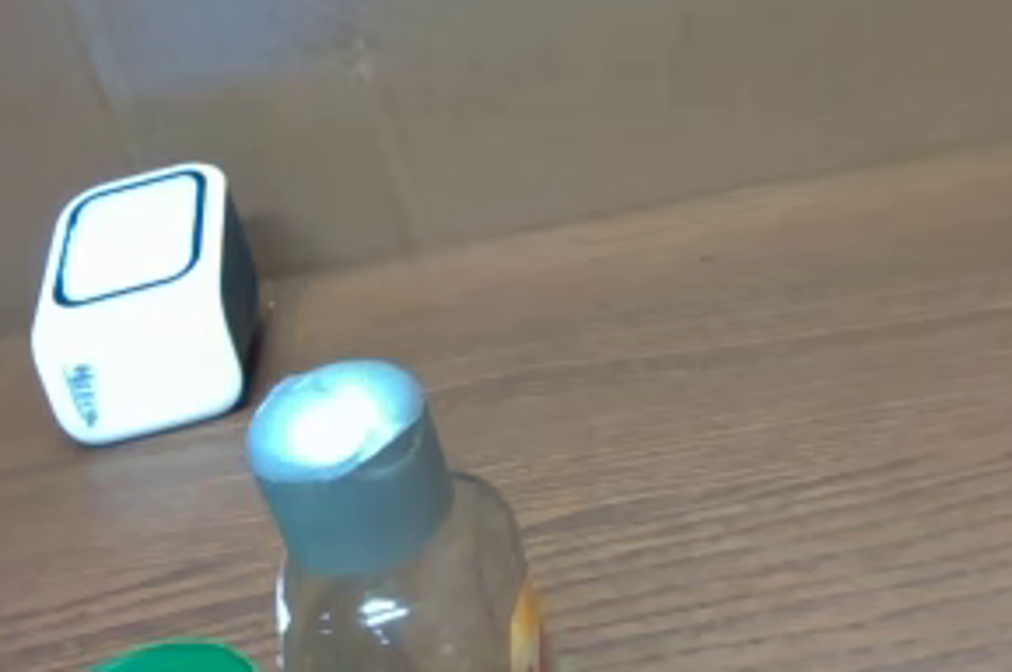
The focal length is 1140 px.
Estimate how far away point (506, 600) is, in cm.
20.6
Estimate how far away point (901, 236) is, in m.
0.543
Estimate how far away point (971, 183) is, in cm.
57.6
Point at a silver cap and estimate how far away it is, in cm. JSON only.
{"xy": [344, 442], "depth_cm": 18.4}
